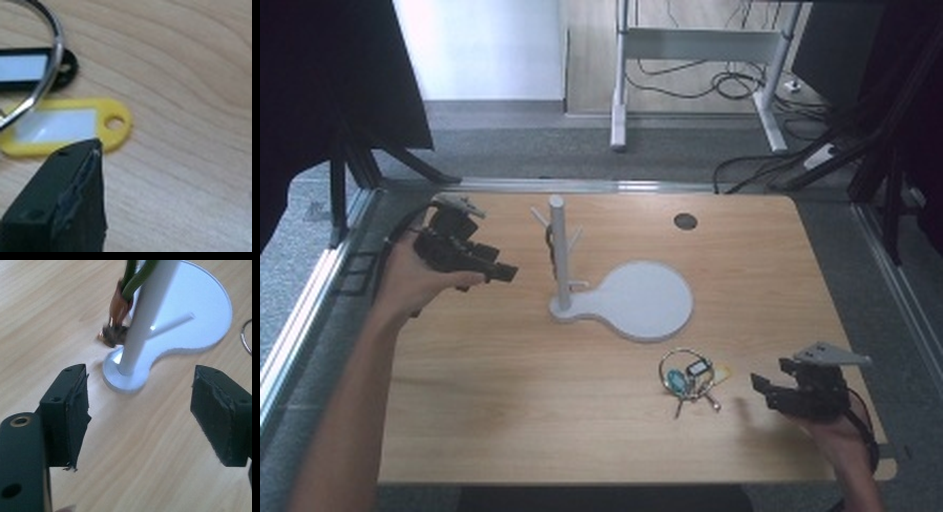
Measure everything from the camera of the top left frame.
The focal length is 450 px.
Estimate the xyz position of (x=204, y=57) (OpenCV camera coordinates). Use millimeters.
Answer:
(31, -27, 175)

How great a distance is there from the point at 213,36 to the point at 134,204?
77 mm

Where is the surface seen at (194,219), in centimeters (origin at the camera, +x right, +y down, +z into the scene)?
(2.2, 2.9, 14.0)

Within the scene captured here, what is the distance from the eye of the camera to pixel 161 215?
142 mm

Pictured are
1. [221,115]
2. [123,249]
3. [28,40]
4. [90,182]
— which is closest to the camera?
[90,182]

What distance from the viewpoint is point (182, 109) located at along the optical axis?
0.163m

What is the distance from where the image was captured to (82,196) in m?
0.080

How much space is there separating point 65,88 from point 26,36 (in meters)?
0.034

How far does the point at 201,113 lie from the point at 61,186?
92 mm

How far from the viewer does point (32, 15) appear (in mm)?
200

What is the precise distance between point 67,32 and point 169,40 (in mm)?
42

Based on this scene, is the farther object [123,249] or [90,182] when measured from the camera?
[123,249]

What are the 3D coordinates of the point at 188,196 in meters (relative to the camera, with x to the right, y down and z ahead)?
(0.020, 0.023, 0.144)

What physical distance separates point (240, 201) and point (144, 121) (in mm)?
45

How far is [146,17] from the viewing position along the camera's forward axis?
0.624 feet

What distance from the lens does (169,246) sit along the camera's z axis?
13.6 cm

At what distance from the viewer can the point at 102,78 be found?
0.176 metres

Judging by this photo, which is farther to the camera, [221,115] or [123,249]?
[221,115]

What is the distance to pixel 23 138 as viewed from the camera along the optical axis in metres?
0.162

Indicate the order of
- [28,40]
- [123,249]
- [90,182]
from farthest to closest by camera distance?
[28,40] > [123,249] > [90,182]

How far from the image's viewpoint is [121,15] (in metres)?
0.193

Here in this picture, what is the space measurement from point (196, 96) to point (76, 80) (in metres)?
0.047

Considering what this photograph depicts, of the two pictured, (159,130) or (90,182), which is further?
(159,130)
